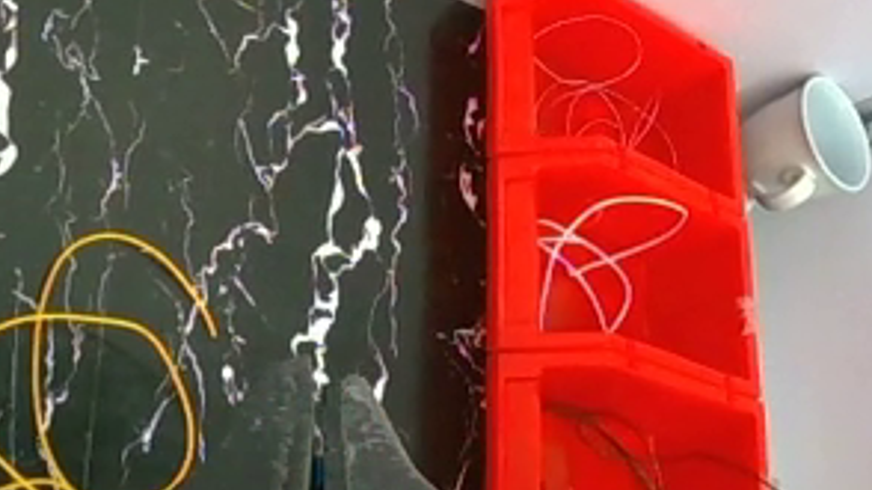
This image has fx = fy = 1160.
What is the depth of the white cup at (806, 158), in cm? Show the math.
True span ≈ 7.4 cm
Edge pixels: (790, 94), (816, 194)
Span in the image = sqrt((816 - 790)^2 + (194 - 94)^2) = 103 px
Depth = focal length * true span / span in the image = 1160 * 7.4 / 103 = 83.3 cm
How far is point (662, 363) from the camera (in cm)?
64.5
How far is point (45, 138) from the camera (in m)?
0.541
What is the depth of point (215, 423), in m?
0.554
